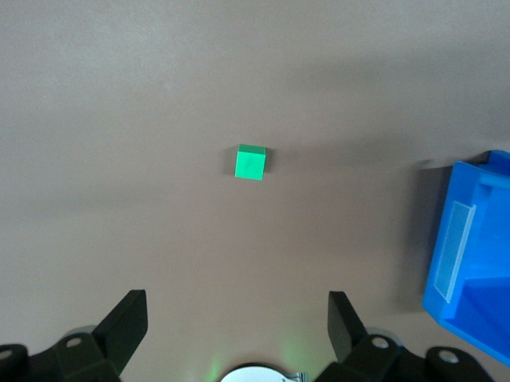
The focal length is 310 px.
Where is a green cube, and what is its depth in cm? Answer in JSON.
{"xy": [250, 162], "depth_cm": 39.5}
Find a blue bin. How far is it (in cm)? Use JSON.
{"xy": [470, 211], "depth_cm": 37.3}
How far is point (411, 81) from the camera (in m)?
0.378
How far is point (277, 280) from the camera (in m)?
0.506
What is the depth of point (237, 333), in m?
0.555
